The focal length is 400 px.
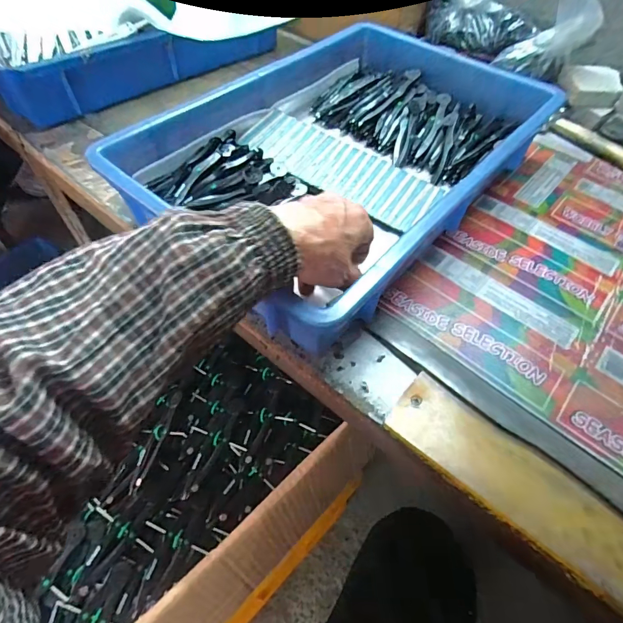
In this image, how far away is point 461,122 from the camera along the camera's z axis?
0.49 meters

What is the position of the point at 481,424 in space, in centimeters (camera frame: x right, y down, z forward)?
(12.7, 8.5, 29.8)

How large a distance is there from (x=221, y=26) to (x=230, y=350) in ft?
1.55

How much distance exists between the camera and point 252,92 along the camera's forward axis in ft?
1.50

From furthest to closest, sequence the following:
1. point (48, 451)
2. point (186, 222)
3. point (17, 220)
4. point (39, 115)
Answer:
point (17, 220) > point (39, 115) > point (186, 222) > point (48, 451)

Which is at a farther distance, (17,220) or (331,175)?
(17,220)

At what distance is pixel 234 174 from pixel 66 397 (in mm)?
293

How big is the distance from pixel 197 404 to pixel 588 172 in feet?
1.88

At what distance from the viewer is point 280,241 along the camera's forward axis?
22.0 centimetres

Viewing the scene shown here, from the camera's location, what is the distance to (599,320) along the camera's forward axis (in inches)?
14.32

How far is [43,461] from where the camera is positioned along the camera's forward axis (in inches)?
6.35

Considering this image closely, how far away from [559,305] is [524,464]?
0.532ft

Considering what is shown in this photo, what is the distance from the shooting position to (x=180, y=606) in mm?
349

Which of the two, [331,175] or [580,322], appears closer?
[580,322]

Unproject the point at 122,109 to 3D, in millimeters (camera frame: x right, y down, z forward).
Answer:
(-269, -287, 567)

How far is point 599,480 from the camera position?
0.907ft

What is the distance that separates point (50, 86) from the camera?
1.580 feet

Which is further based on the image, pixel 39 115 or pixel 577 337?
pixel 39 115

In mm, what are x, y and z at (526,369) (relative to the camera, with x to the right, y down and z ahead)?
(178, 48, 329)

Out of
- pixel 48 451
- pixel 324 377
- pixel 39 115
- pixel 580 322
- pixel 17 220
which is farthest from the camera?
pixel 17 220

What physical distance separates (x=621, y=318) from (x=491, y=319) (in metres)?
0.12

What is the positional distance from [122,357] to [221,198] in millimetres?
245

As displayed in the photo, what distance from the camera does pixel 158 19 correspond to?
0.53m
